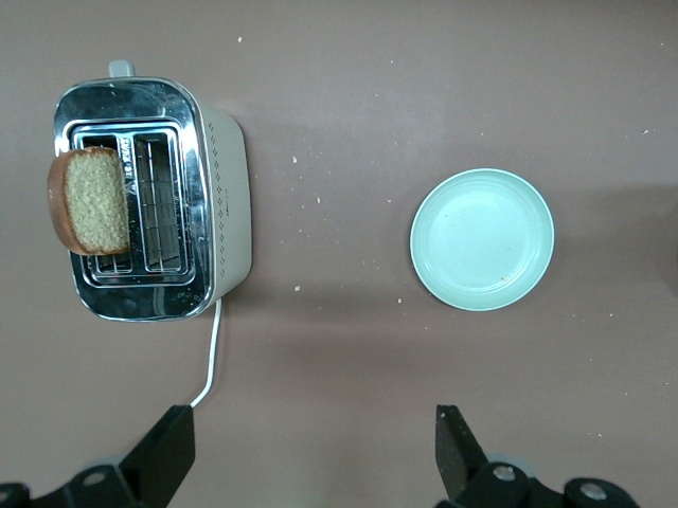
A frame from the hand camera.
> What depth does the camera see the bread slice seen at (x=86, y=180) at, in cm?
38.3 centimetres
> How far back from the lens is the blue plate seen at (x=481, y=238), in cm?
58.0 centimetres
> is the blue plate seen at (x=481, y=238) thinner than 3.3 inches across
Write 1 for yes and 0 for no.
0
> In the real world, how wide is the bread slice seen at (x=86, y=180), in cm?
6.9 centimetres
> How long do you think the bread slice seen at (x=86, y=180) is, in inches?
3.9 inches
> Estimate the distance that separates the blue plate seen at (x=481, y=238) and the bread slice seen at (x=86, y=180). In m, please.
0.482 metres
